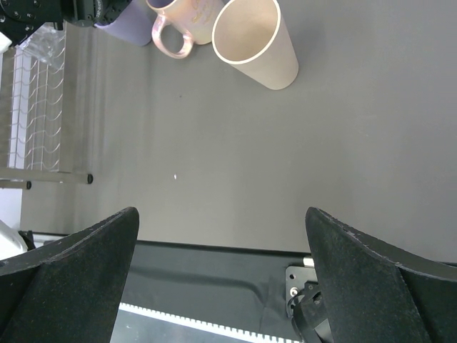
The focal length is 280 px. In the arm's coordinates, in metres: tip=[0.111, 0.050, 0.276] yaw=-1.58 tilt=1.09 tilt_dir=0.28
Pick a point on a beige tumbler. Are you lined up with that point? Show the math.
Beige tumbler: at (251, 39)
Spot straight below the gripper: (319, 213)
Gap right in the picture ~ -0.067 m
Gap up in the picture ~ 0.239 m
Picture right, in the arm's axes = (cos(yaw), sin(yaw)) = (cos(-1.58), sin(-1.58)) = (-0.009, -1.000)
Picture up, in the arm's axes = (-sin(yaw), cos(yaw)) = (1.000, -0.009)
Move = gap right * picture right + gap up * picture up = -0.067 * (-0.009, -1.000) + 0.239 * (1.000, -0.009) = (0.240, 0.065) m
New position = tip + move = (0.111, 0.050) + (0.240, 0.065) = (0.351, 0.115) m
Length of the move = sqrt(0.240**2 + 0.065**2) = 0.249 m
Lined up (within 0.02 m)? 0.249 >= 0.02, so no
